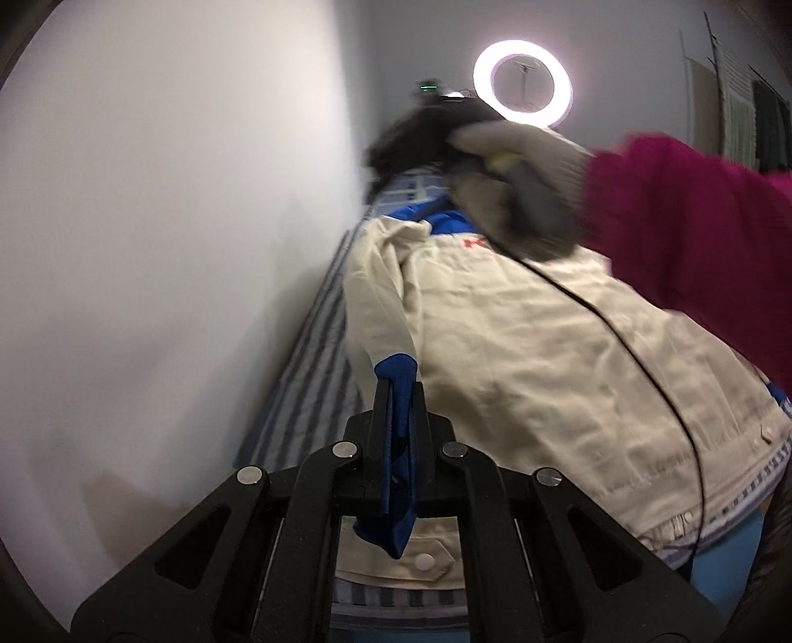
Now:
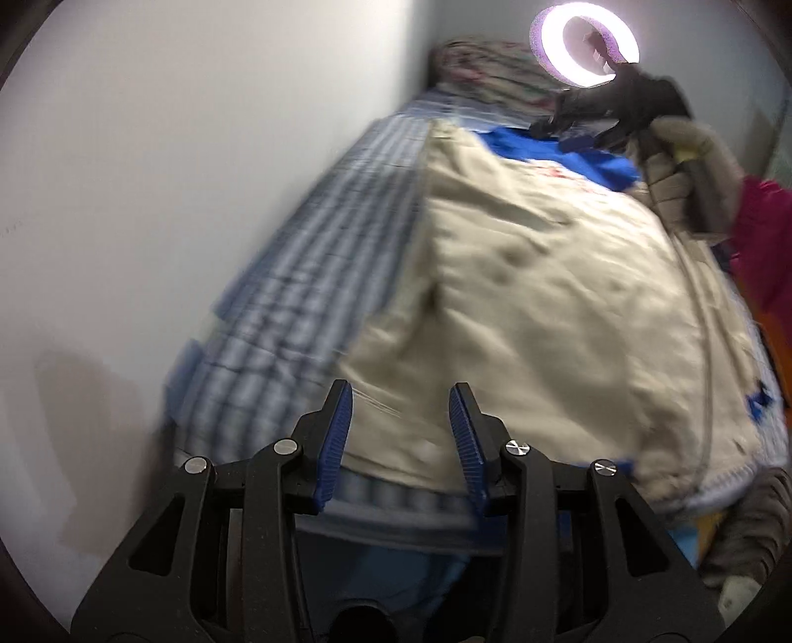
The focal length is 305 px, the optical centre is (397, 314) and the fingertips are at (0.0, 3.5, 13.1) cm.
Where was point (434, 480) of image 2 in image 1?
[435, 582]
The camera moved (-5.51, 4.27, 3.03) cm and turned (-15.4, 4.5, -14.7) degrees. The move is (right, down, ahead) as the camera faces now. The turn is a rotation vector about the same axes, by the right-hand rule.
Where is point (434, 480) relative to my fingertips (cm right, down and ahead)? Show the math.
Same point in image 1: (435, 582)
Lens distortion: too large to triangulate
Depth ≈ 17.9 cm
Right of the camera ≈ 2.4 cm
Down from the camera ≈ 10.9 cm
From the fingertips = (right, down, depth) − fingertips = (2.4, 10.9, 17.9) − (0.0, 3.5, 13.1) = (2.4, 7.4, 4.8) cm
Between the fingers? no
